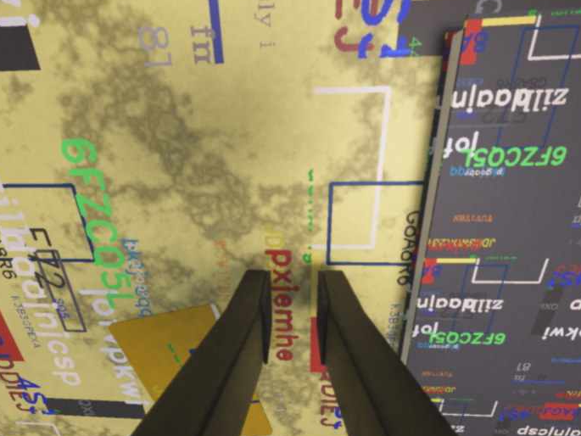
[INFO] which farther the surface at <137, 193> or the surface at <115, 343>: the surface at <115, 343>
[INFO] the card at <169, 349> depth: 11.6 centimetres
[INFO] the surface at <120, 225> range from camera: 9.6 centimetres
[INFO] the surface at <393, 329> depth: 10.7 centimetres
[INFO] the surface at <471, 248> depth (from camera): 8.3 centimetres
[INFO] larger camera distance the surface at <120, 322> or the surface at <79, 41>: the surface at <120, 322>
